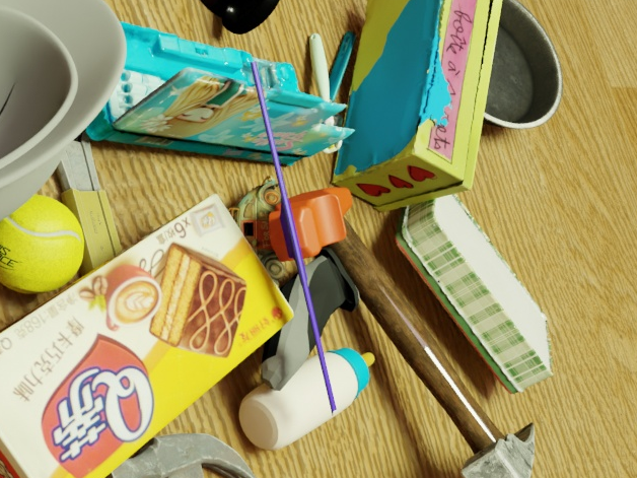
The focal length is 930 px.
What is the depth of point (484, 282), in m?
0.878
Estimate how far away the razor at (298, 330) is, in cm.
73.8
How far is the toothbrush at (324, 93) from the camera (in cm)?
86.6
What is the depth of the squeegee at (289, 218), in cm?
72.1
